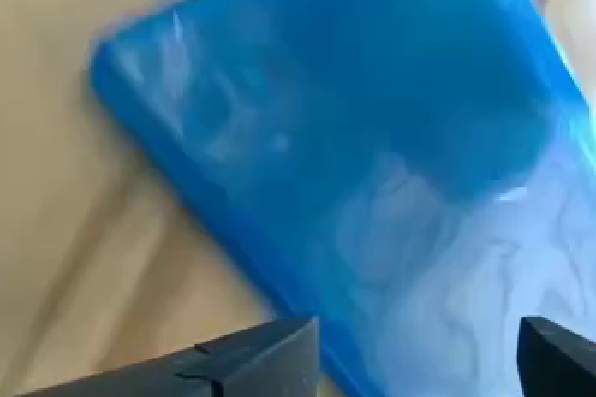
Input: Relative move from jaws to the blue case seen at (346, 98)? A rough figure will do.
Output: Left: 1 inch / up: 2 inches / forward: 2 inches
